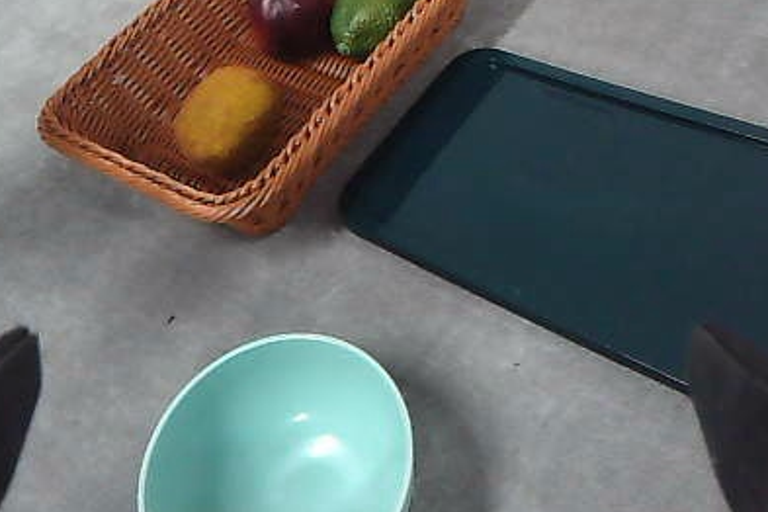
| the yellow-brown fruit at <227, 116> width across | 6.1cm |
| point-to-point distance the brown woven wicker basket at <145, 86>–the dark purple-red round fruit at <290, 8> | 11.6cm |
